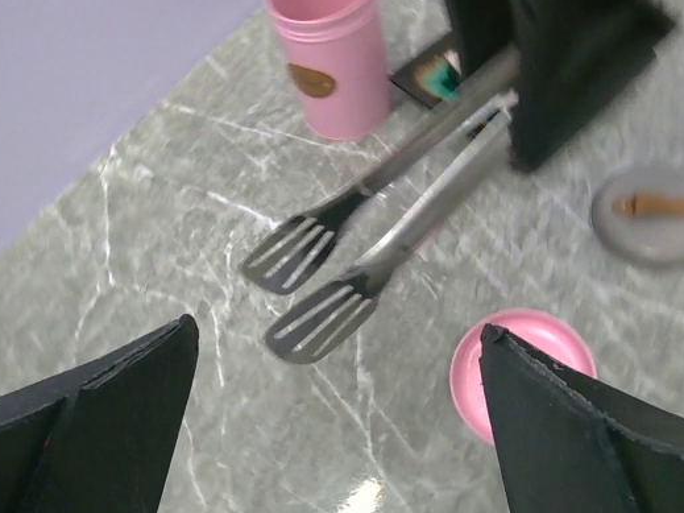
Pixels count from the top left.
[request] Does the spot at pixel [666, 274] fall at a range of less than 1 meter from the camera?
[reply] Yes.
[request] Does the spot at pixel [402, 478] fall at a range of less than 0.75 meters from the camera?
[reply] Yes.
[request] Does the spot at pixel [455, 19] fall at a range of less than 0.4 meters from the camera?
[reply] Yes.
[request] Does the spot at pixel [457, 42] fall at a range of less than 0.6 meters from the camera?
[reply] Yes.
[request] Does the spot at pixel [220, 140] fall at a range of less than 0.5 meters from the camera?
[reply] No.
